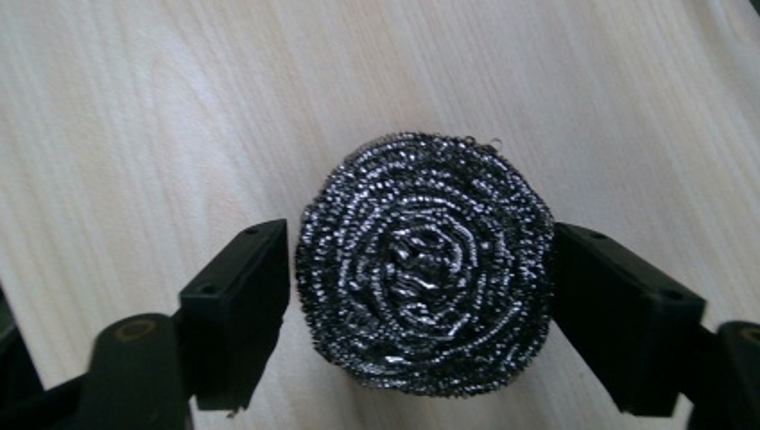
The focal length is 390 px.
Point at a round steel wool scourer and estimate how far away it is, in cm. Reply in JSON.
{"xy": [423, 253], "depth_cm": 8.8}
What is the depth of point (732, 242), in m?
0.115
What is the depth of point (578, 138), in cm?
11.5
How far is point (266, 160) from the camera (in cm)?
11.5
